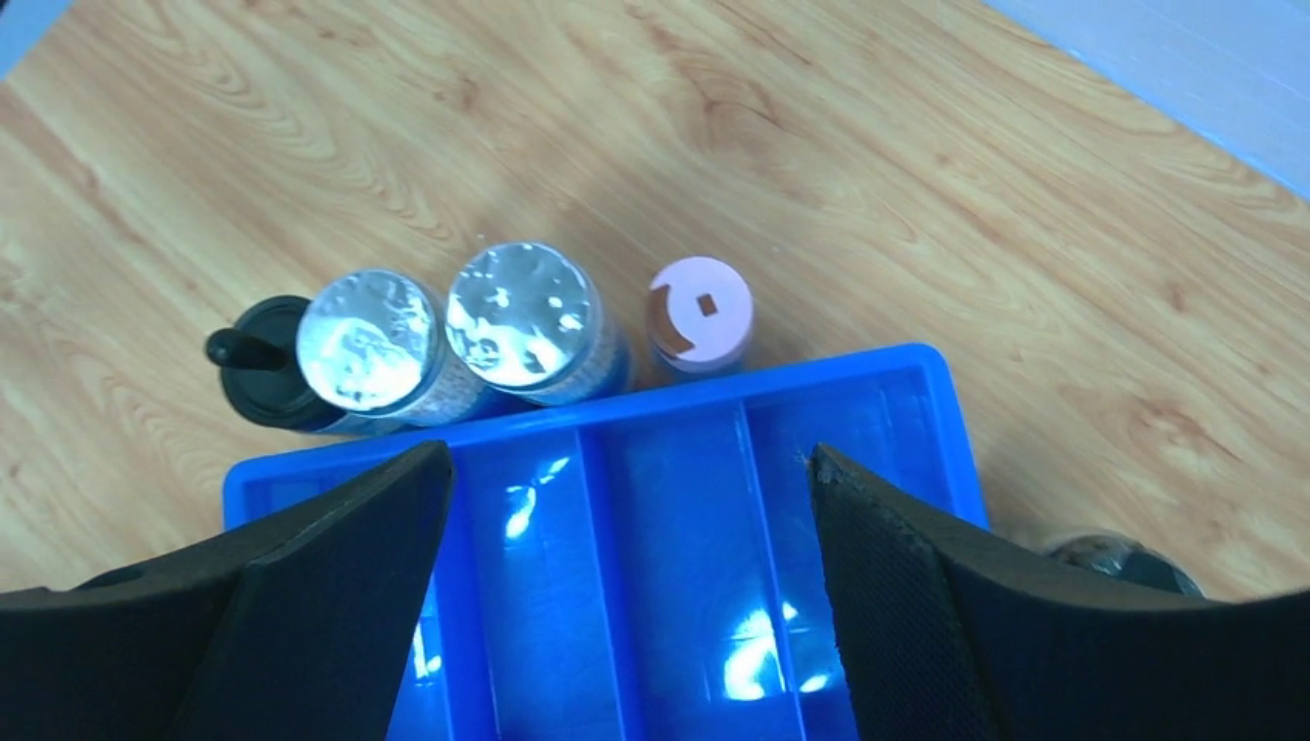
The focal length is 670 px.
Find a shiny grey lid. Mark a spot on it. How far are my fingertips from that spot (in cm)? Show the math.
Where the fingertips would meet: pixel (622, 453), depth ≈ 14.9 cm
Shiny grey lid: pixel (369, 331), depth ≈ 25.5 cm
Ahead = object depth − fingertip depth = 25.5 − 14.9 = 10.6 cm
Right of the fingertips ≈ -10.1 cm
Down from the fingertips ≈ -3.3 cm
Total distance = √(ahead² + right² + down²) = √(10.6² + (-10.1)² + (-3.3)²) = 15.0 cm
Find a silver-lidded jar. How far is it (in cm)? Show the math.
Position in the image: (533, 332)
Edge pixels: (472, 369), (598, 294)
Size in the image = √((598 − 472)² + (369 − 294)²) = 147 px
True size ≈ 5.5 cm
Distance from the camera = focal length × true size ÷ size in the image = 670 × 5.5 ÷ 147 = 25.1 cm
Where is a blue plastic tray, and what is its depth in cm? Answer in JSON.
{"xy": [629, 575], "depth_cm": 37.5}
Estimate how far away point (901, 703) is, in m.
0.091
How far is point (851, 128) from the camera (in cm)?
40.3
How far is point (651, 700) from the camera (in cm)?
36.3
